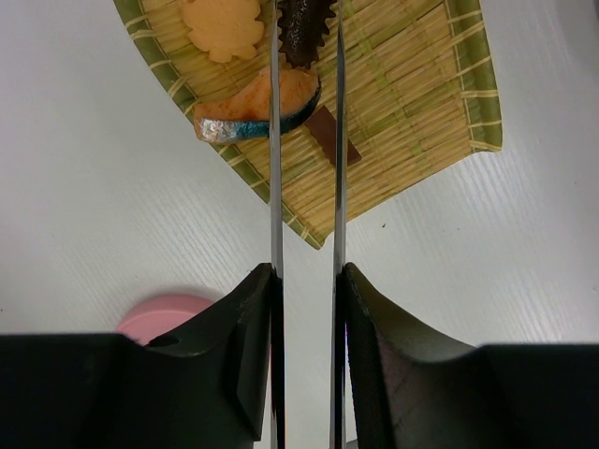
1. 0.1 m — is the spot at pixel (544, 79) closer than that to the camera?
No
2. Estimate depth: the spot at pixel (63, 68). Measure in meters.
0.230 m
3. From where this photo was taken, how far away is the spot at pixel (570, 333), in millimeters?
277 mm
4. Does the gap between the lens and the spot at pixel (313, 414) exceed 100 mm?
Yes
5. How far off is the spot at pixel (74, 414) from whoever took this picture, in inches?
1.3 in
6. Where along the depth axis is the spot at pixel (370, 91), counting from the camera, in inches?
8.4 in
